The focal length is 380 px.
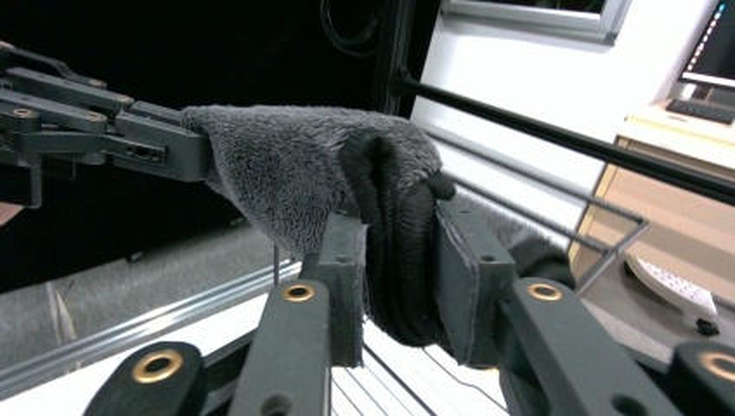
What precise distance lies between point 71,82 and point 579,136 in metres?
1.031

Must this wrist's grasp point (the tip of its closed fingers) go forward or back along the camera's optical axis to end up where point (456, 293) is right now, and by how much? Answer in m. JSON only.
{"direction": "back", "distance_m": 0.030}

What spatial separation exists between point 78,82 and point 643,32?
1.303 meters

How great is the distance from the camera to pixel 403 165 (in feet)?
0.336

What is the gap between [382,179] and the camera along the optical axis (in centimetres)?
10.2

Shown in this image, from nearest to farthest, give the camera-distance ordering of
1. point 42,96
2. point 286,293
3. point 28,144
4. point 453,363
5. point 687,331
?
point 286,293
point 28,144
point 42,96
point 453,363
point 687,331

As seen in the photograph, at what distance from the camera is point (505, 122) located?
1.068 meters

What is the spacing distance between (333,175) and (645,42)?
128.2 cm

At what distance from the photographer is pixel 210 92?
3.766ft

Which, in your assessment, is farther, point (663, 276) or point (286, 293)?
point (663, 276)

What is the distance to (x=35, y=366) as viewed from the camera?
3.310ft

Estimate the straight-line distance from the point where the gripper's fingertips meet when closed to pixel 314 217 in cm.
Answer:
3.0

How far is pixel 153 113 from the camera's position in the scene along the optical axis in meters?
0.180

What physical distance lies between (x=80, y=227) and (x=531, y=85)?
1.504 m

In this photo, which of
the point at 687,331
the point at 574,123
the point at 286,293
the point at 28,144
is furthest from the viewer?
the point at 687,331

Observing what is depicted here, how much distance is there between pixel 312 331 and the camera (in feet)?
0.189

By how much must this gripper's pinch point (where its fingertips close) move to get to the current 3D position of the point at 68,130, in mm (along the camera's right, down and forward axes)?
(-129, -37, 38)

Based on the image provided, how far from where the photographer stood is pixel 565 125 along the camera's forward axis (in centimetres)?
123.0

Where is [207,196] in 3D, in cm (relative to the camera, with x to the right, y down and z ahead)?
(-57.8, -3.9, 136.2)

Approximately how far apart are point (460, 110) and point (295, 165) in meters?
1.129

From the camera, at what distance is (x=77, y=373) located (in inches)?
14.30

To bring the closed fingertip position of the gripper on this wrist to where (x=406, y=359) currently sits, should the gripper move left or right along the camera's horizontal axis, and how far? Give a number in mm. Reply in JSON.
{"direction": "right", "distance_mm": 36}

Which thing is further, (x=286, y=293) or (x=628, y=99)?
(x=628, y=99)

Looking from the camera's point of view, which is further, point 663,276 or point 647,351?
point 663,276

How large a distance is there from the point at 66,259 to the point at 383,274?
4.574 feet

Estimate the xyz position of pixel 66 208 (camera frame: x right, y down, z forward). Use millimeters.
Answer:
(-854, 4, 1063)

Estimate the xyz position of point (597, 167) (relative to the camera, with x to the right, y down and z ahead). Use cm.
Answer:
(73.9, -13.0, 120.2)
